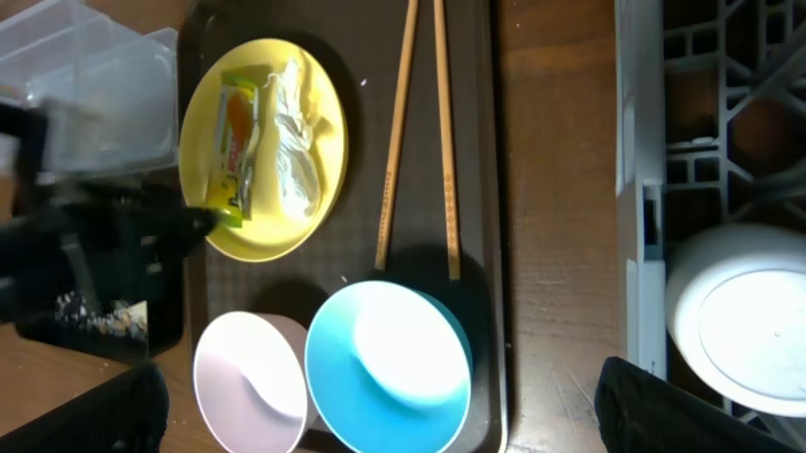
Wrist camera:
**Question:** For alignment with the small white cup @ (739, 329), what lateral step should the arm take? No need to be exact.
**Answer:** 5 inches right, approximately.

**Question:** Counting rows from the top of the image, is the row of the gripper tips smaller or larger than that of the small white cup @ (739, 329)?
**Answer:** The row number is larger for the gripper tips.

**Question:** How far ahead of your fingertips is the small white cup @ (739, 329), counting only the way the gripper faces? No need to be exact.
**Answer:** Approximately 2 inches.

